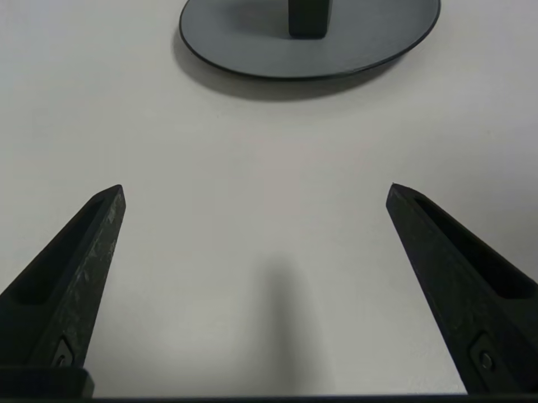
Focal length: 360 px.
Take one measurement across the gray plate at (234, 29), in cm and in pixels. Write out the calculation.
Actual size ≈ 18.9 cm
Opposite edges: (182, 39), (422, 39)
Size in the image = 422 - 182 = 240 px
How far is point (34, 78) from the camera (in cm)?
35.5
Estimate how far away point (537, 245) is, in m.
0.190
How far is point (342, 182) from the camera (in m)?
0.231
